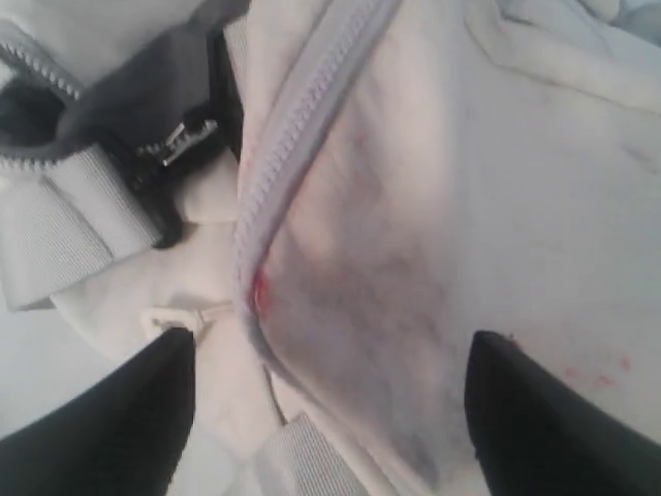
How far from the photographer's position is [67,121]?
0.635 feet

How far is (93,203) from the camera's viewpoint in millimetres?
183

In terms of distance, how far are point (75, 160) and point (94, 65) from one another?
0.062 m

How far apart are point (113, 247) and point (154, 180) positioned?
0.095 ft

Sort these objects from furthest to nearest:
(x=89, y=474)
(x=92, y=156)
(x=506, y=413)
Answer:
(x=92, y=156) > (x=506, y=413) > (x=89, y=474)

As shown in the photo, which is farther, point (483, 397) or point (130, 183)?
point (130, 183)

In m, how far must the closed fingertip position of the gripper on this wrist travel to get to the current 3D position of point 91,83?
0.165

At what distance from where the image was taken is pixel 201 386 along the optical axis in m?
0.206

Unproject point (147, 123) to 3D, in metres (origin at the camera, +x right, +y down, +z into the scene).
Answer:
(-0.070, -0.039, 0.198)

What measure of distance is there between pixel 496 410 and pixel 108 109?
0.172 m

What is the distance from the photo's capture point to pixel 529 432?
89 mm

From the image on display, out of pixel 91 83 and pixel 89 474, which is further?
pixel 91 83

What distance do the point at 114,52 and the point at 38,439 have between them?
192 millimetres

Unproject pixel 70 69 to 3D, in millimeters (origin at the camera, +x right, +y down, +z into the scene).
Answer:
(-107, -64, 213)

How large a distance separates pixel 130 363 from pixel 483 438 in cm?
7.4

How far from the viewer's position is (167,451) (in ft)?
0.328

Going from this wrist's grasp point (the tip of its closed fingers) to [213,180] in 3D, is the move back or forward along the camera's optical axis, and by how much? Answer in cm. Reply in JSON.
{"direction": "forward", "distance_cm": 8.3}

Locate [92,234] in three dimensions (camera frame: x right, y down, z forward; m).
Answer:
(-0.086, 0.003, 0.186)

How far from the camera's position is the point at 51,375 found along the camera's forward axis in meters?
0.209

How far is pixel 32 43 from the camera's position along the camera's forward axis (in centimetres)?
20.6

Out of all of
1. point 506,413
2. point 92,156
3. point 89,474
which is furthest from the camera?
point 92,156

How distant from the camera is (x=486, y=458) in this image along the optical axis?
0.352 ft

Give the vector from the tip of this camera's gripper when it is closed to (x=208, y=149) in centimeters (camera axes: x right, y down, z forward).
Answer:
(-4.8, -6.1, 7.7)

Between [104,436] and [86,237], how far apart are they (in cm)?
12.9

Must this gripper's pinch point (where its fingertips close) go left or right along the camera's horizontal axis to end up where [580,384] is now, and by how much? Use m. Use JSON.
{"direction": "right", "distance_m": 0.103}

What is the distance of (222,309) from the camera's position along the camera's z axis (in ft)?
0.673
